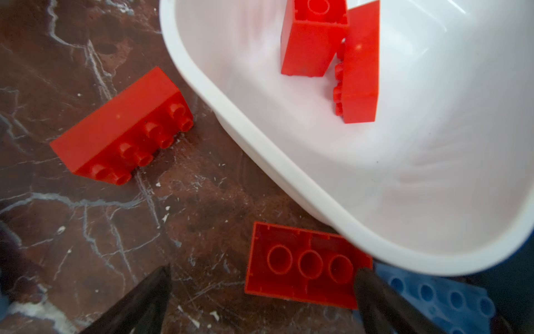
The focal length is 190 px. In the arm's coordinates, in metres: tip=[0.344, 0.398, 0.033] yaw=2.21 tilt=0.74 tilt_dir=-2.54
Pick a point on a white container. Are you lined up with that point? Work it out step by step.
White container: at (418, 181)
Going straight down, the gripper lands at: (257, 274)
Gap right in the image ≈ 0.095 m
Gap up in the image ≈ 0.045 m
Image right, in the arm's axes = (cos(yaw), sin(yaw)) = (cos(2.21), sin(2.21)) = (-0.597, 0.803)
Image up, in the arm's axes = (-sin(yaw), cos(yaw)) = (-0.803, -0.597)
Move = gap right × image right + gap up × image up = 0.095 × (-0.597, 0.803) + 0.045 × (-0.803, -0.597) = (-0.093, 0.049) m
New position = tip + move = (0.344, 0.398) + (-0.093, 0.049) = (0.251, 0.447) m
Length of the move = √((-0.093)² + 0.049²) = 0.105 m
Lined up (within 0.02 m)? 0.105 ≥ 0.02, so no
